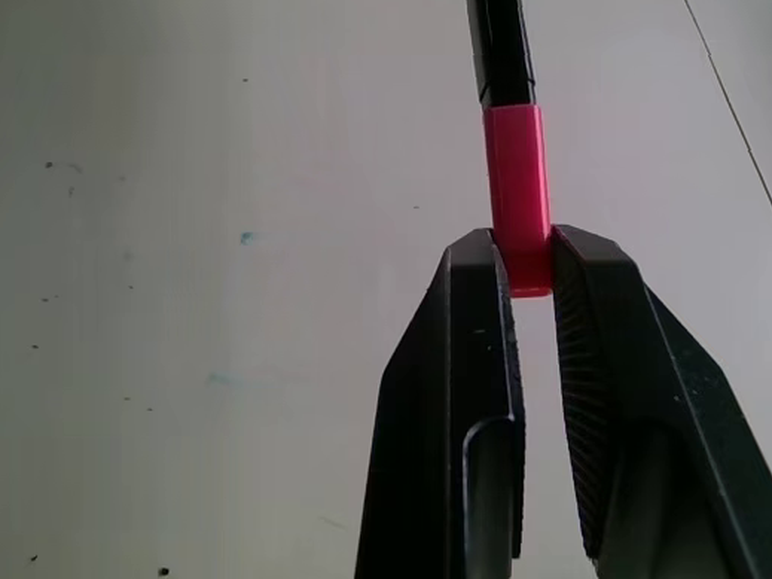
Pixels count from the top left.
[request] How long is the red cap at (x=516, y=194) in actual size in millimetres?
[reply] I'd guess 33 mm.
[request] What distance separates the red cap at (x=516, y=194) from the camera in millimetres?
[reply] The camera is 99 mm from the red cap at (x=516, y=194).
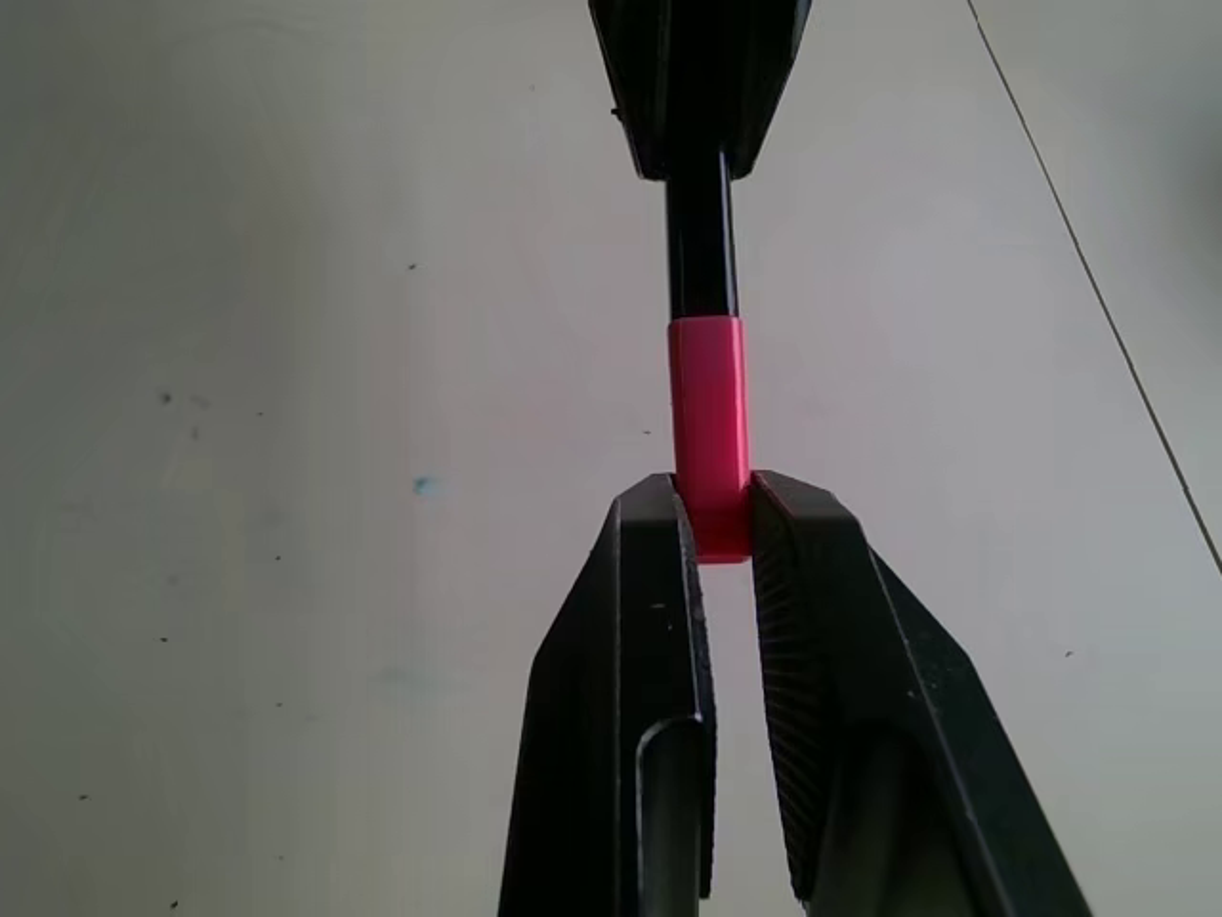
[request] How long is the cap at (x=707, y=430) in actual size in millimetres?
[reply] I'd guess 33 mm.
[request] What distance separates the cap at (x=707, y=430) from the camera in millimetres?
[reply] The camera is 99 mm from the cap at (x=707, y=430).
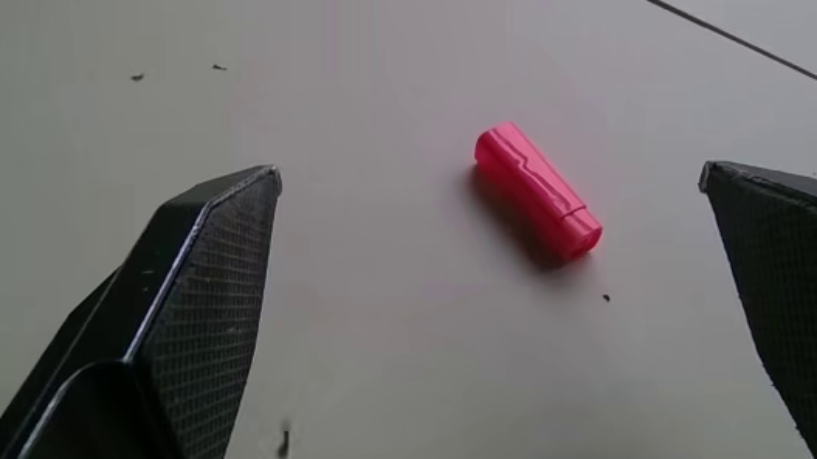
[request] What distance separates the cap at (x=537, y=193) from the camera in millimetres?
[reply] The camera is 132 mm from the cap at (x=537, y=193).
